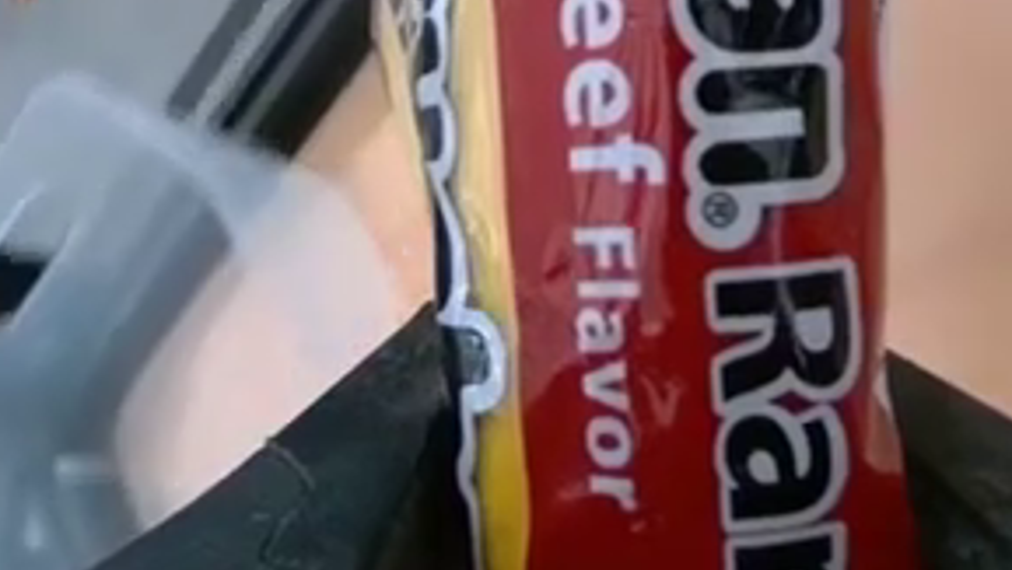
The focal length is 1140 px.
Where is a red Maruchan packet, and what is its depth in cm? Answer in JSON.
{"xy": [628, 15], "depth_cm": 6.4}
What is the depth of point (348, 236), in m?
0.305
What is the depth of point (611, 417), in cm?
6.6
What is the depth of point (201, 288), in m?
0.352
